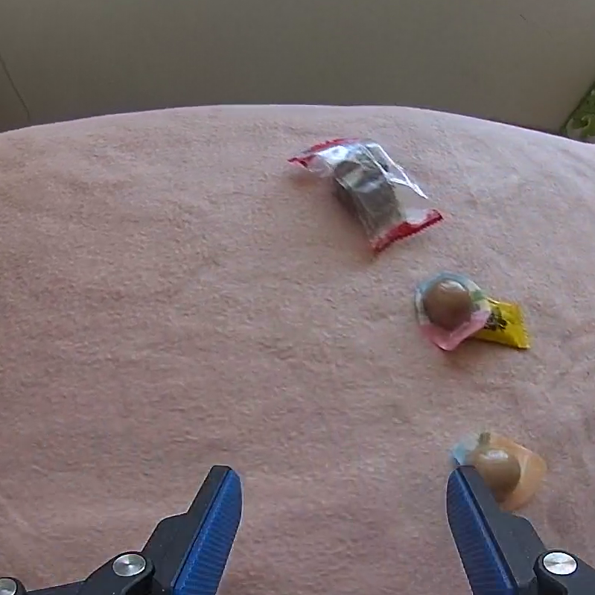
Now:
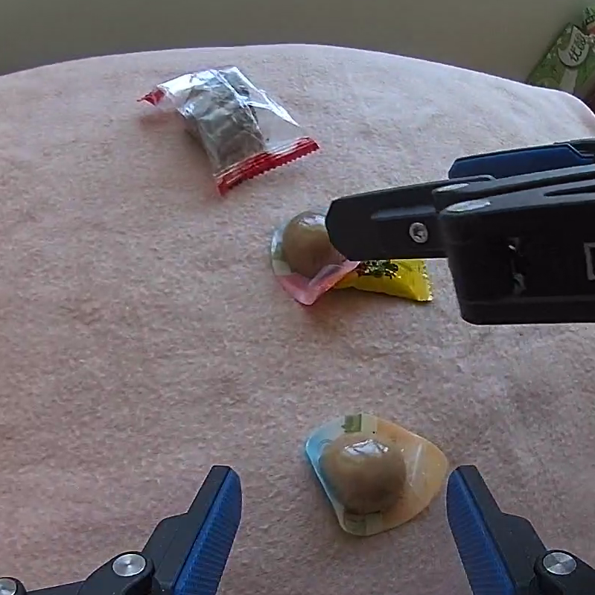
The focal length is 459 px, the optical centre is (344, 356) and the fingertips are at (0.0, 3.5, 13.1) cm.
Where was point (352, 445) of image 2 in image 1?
[485, 453]
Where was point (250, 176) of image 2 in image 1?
[393, 241]
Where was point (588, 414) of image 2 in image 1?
out of view
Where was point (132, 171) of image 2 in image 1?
[297, 228]
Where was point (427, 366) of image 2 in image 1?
[526, 397]
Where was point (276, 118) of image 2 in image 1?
[411, 192]
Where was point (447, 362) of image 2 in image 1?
[539, 394]
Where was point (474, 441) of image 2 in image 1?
[558, 453]
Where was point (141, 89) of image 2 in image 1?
[285, 147]
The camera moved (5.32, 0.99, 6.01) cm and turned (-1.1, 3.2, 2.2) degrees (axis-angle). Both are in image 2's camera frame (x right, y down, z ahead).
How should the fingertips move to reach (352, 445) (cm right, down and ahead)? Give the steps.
Match in image 1: (485, 453)
Lens distortion: too large to triangulate
Depth ≈ 14.4 cm
Right of the camera = (x - centre x) · depth / focal length = (352 - 344) · 14.4 / 459 = 0.3 cm
Down from the camera = (y - centre y) · depth / focal length = (445 - 356) · 14.4 / 459 = 2.8 cm
Offset = (right, down, depth) - fingertips = (0.3, 2.8, 14.4) - (0.0, 3.5, 13.1) = (0.3, -0.7, 1.3) cm
Is that point where the fingertips would close? maybe
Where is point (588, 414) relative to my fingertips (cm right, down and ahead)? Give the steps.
Match in image 1: out of view, so can't triangulate
Depth ≈ 18.9 cm
Right of the camera ≈ 11.2 cm
Down from the camera ≈ 2.6 cm
Offset = (right, down, depth) - fingertips = (11.2, 2.6, 18.9) - (0.0, 3.5, 13.1) = (11.2, -0.9, 5.8) cm
Is that point where the fingertips would close? no
